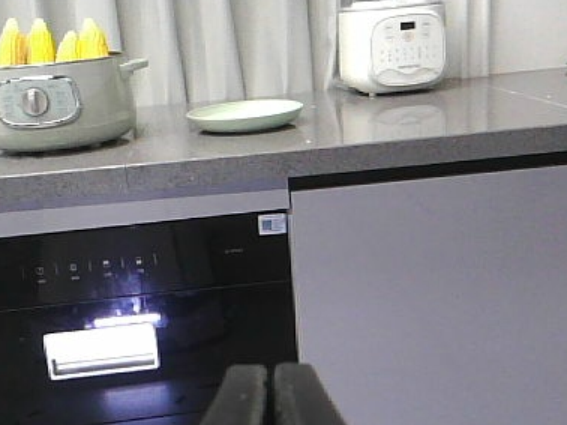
does the surface at [149, 200] sit further than 300 centimetres away from the lens
True or false?
Answer:
False
does the surface at [284, 271] sit further than 200 centimetres away from the lens
True or false?
Answer:
False
does the surface at [128, 266] sit further than 210 centimetres away from the lens
True or false?
Answer:
False
